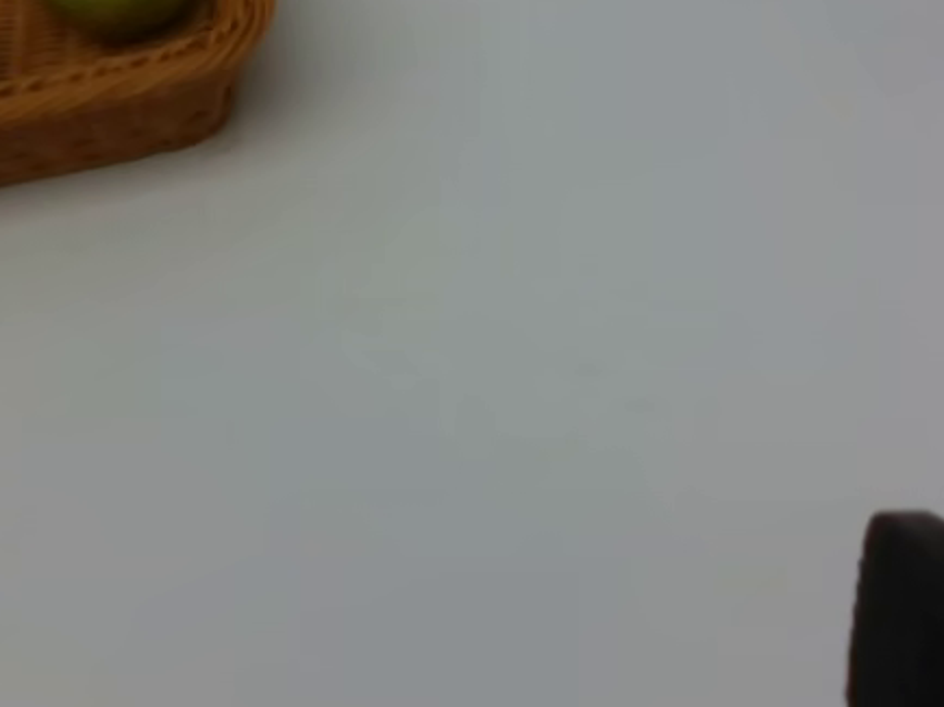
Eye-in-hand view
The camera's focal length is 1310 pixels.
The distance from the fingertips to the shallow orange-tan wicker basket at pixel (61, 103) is 395 mm.
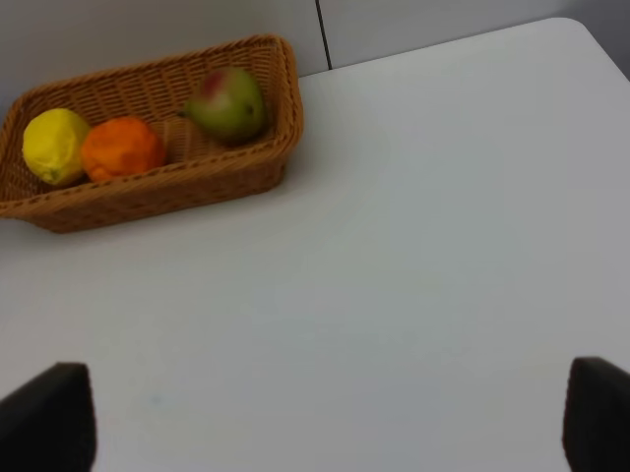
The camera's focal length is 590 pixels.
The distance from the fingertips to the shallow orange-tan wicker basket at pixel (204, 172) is 396 mm.
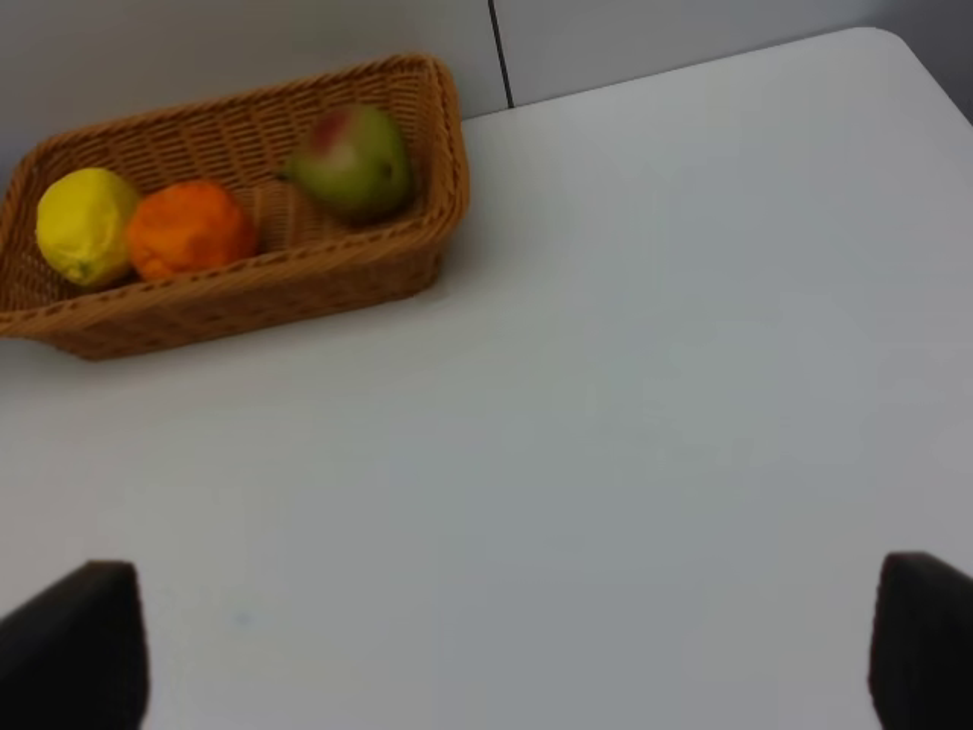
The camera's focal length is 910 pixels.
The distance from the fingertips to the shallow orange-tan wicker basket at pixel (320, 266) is 395 mm.
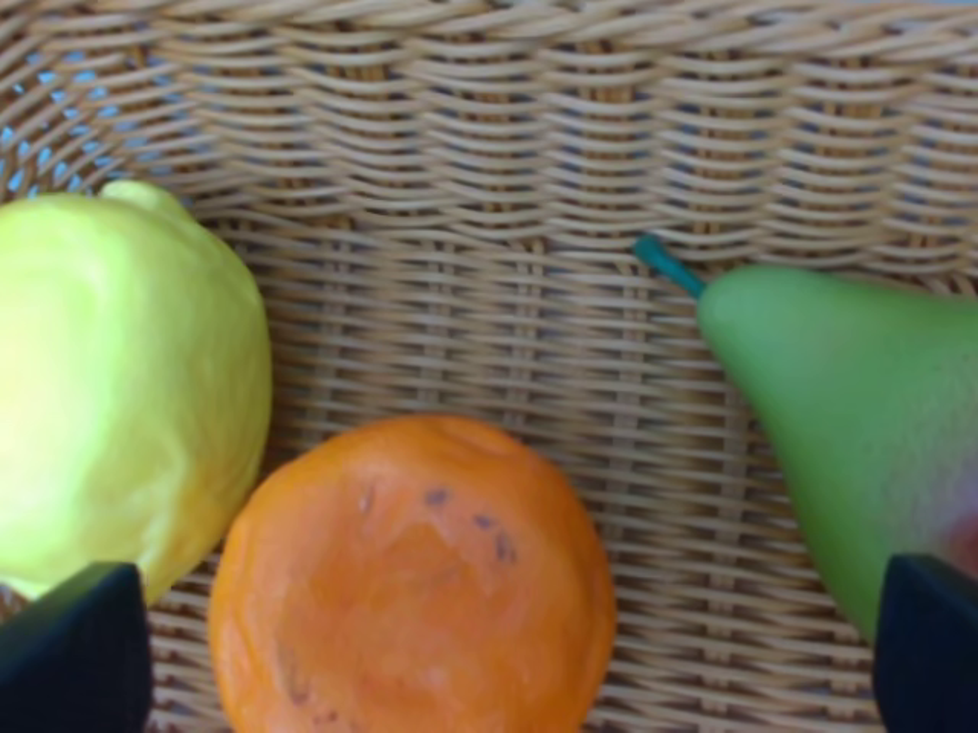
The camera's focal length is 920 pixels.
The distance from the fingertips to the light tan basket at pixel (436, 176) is 117 mm.
